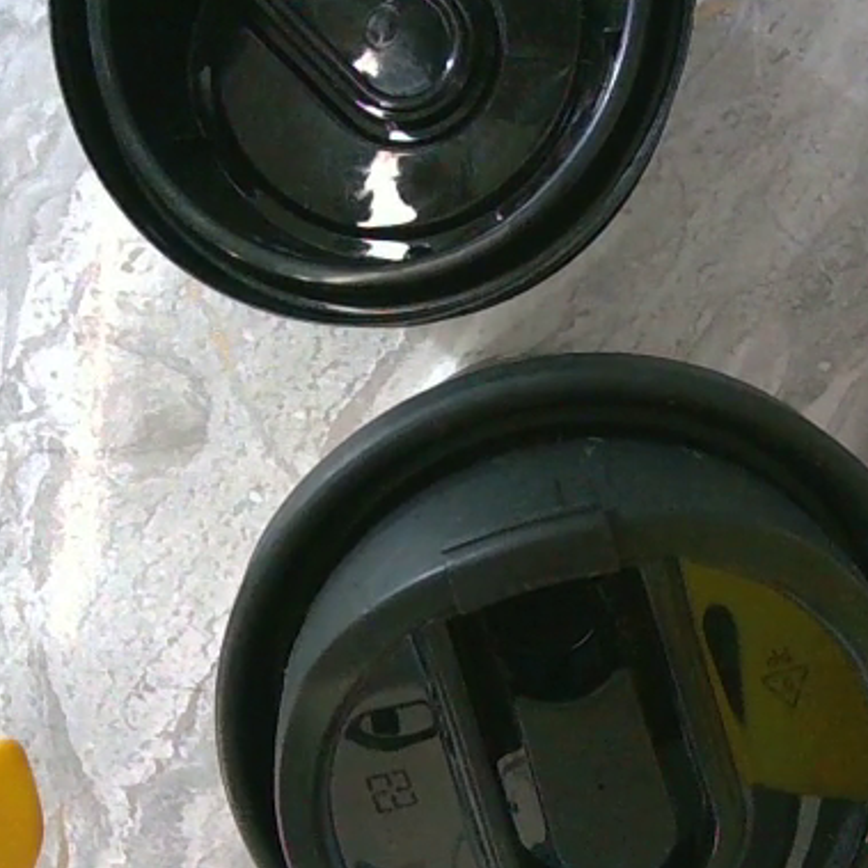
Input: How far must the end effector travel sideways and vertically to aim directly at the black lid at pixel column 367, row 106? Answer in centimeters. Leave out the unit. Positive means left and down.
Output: [+1.7, -6.0]
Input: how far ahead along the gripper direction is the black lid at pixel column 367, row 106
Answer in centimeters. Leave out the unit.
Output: 7.7
